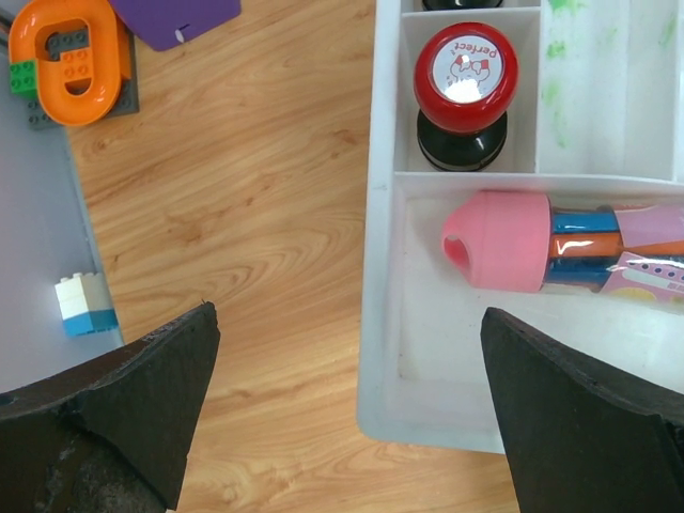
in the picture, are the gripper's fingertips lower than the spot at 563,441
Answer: No.
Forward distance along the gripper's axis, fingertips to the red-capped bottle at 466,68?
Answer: 2.5 inches from the fingertips.
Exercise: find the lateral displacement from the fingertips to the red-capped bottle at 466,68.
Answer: That's 1.5 inches to the right.
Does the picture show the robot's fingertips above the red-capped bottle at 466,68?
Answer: No.
